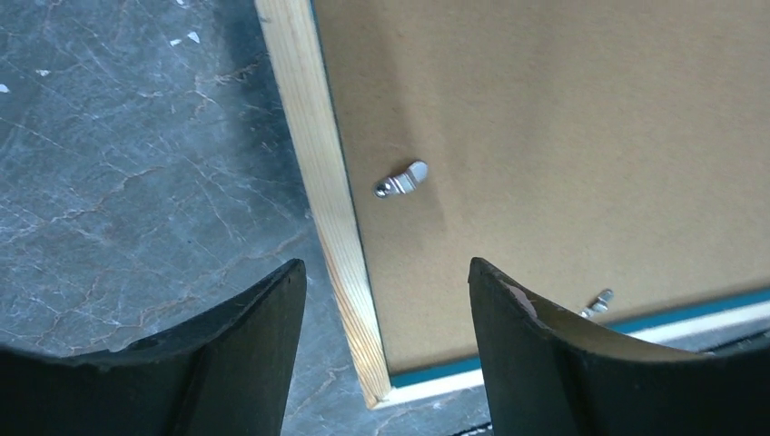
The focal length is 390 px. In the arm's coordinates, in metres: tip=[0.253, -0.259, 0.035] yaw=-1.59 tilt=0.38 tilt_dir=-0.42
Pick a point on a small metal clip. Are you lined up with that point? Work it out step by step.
Small metal clip: pixel (394, 185)
Spot straight below the gripper: (376, 228)
Offset right in the picture: about 0.008 m
Offset up in the picture: about 0.020 m
Picture right, in the arm's axes = (cos(yaw), sin(yaw)) = (cos(-1.59), sin(-1.59)) = (-0.019, -1.000)
Picture up, in the arm's axes = (-sin(yaw), cos(yaw)) = (1.000, -0.019)
Move = offset right * picture right + offset up * picture up = 0.008 * (-0.019, -1.000) + 0.020 * (1.000, -0.019) = (0.020, -0.008) m
Target = tip + move = (0.253, -0.259) + (0.020, -0.008) = (0.273, -0.267) m
Length of the move = sqrt(0.020^2 + (-0.008)^2) = 0.022 m
Lined up (within 0.02 m)? 0.022 >= 0.02, so no
